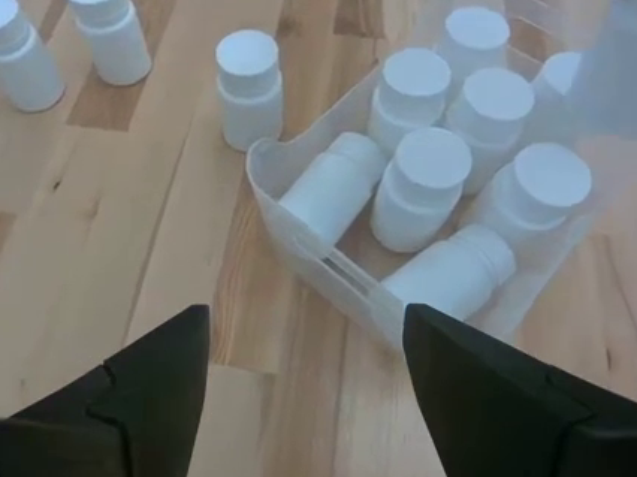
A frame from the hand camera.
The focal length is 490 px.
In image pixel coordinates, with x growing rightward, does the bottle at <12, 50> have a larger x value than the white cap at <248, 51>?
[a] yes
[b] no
b
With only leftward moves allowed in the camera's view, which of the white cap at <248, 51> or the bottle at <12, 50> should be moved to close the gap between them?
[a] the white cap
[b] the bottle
a
